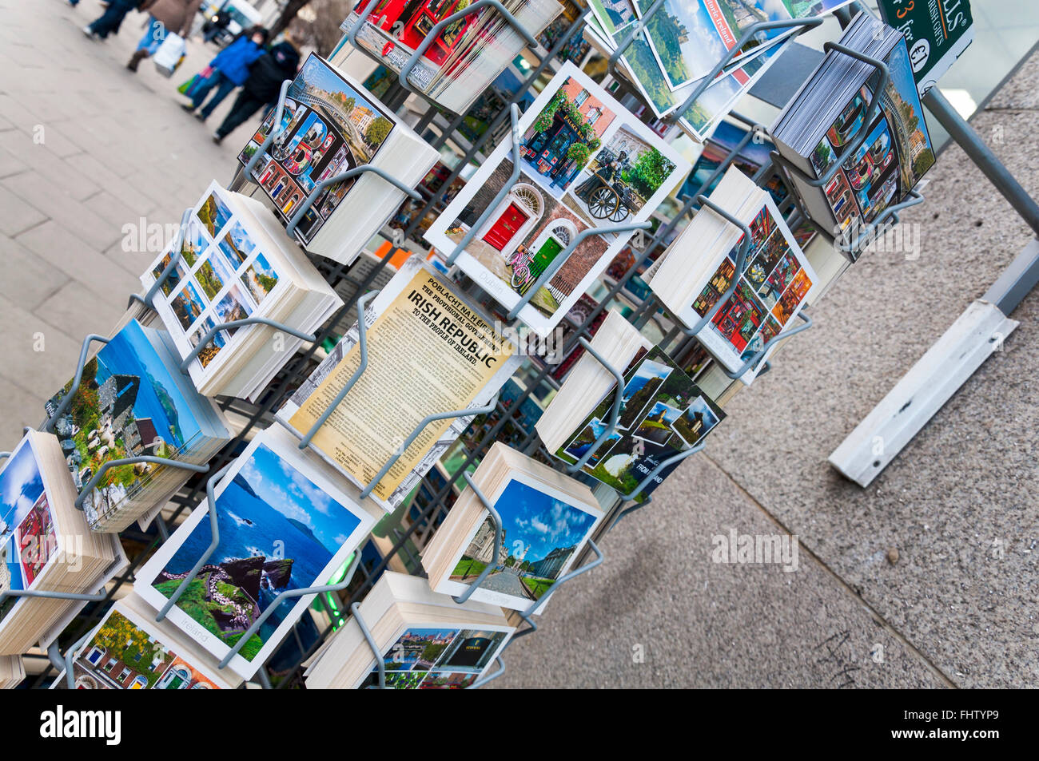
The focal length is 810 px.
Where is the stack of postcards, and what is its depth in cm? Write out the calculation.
Position in the image: (847, 121)
Endpoints: (838, 234), (873, 20)
Size in pixels = sqrt((873 - 838)^2 + (234 - 20)^2) = 217 px
Physical size ≈ 16.1 cm
Depth = focal length * physical size / size in pixels = 810 * 16.1 / 217 = 60.1 cm
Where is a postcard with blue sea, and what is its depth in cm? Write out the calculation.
Position in the image: (256, 552)
Endpoints: (190, 635), (321, 464)
Size in pixels = sqrt((321 - 190)^2 + (635 - 464)^2) = 215 px
Physical size ≈ 15.4 cm
Depth = focal length * physical size / size in pixels = 810 * 15.4 / 215 = 58.0 cm
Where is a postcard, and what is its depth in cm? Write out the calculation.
Position in the image: (559, 198)
Endpoints: (484, 287), (630, 113)
Size in pixels = sqrt((630 - 484)^2 + (287 - 113)^2) = 227 px
Physical size ≈ 16.0 cm
Depth = focal length * physical size / size in pixels = 810 * 16.0 / 227 = 57.1 cm
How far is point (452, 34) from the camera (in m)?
0.546
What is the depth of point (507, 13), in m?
0.533
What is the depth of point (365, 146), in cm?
56.4
